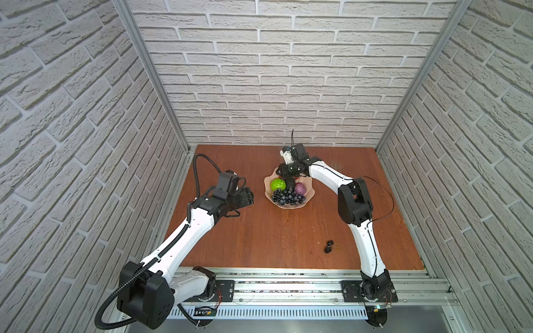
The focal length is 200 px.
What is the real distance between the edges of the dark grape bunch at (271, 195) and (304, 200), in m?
0.162
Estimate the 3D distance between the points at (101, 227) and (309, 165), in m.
0.730
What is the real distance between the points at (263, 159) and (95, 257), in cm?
81.7
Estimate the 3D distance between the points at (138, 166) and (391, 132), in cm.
128.5
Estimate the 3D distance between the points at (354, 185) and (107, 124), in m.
0.833
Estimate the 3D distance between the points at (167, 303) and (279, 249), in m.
0.504
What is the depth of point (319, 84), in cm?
97.4
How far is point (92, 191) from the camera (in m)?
0.609
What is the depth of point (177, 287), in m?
0.490
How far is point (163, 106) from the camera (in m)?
1.013
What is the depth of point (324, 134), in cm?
121.7
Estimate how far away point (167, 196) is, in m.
1.070
